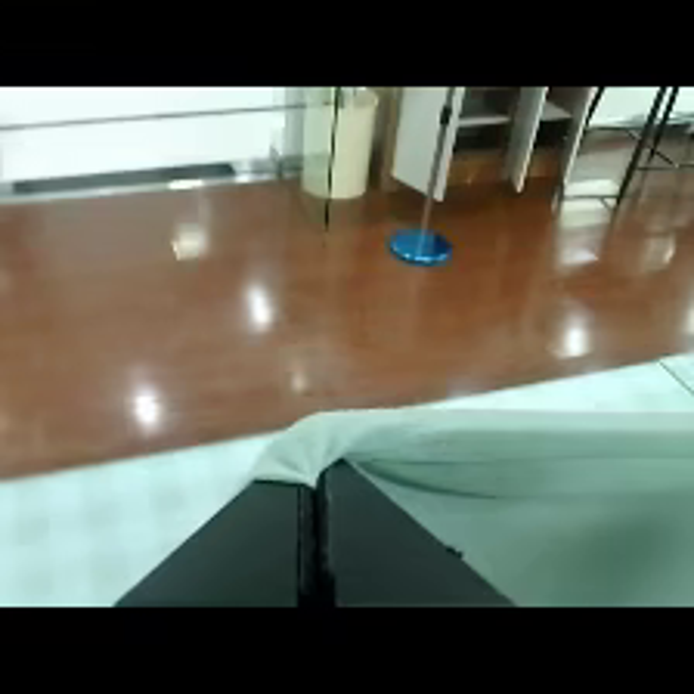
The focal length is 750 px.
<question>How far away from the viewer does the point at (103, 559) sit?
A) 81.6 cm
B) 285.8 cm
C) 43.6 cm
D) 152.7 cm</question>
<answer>A</answer>
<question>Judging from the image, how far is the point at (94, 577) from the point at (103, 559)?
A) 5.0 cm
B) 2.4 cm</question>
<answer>B</answer>
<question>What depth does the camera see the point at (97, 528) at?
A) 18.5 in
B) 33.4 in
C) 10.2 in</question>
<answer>B</answer>
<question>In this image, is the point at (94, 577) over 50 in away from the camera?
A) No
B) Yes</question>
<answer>A</answer>
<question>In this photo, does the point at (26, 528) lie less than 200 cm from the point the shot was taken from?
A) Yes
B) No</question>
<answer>A</answer>
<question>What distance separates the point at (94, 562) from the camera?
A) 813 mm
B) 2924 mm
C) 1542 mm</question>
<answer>A</answer>
